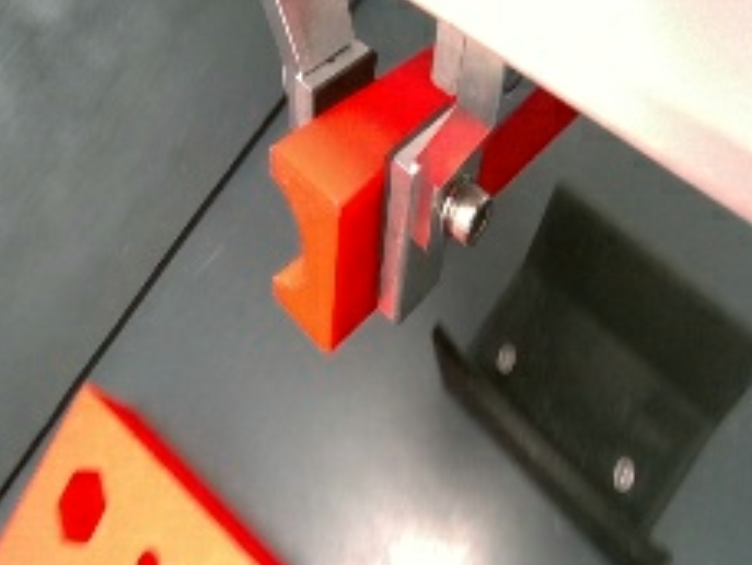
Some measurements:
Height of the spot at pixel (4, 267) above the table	63 mm.
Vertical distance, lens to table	310 mm.
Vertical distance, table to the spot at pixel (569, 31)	250 mm.
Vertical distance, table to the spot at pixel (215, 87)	37 mm.
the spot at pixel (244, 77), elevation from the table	29 mm.
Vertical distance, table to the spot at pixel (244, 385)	0 mm.
